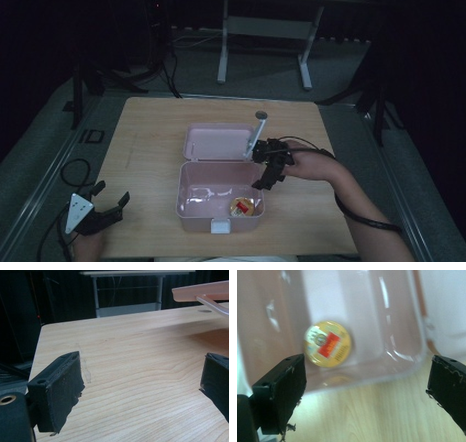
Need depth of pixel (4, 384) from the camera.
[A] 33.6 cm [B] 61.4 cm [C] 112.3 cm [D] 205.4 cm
C
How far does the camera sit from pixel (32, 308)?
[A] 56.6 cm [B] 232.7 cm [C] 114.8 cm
C
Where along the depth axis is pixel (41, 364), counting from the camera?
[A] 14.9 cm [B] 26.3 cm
B
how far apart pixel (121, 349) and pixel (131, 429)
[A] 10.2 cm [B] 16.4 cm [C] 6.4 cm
B
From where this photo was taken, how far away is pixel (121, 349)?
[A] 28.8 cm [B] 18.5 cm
A
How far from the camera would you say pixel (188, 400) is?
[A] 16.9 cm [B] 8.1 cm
A
